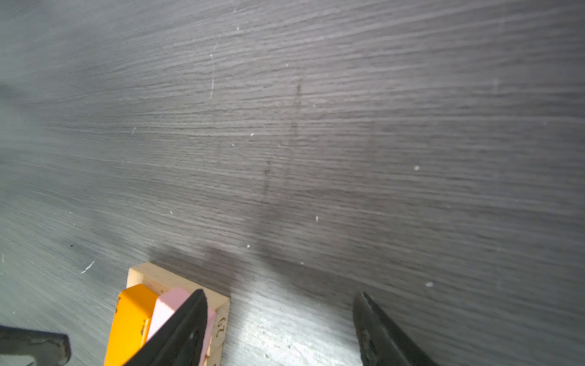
To center the pink block at column 169, row 301 on the tool axis, the gripper moves 5.7cm left and 1.3cm down.
With the gripper as reference, the orange block at column 137, row 299 sits to the left.
Along where the gripper points, the separation between its tips and the pink block at column 169, row 301 is 0.9cm.
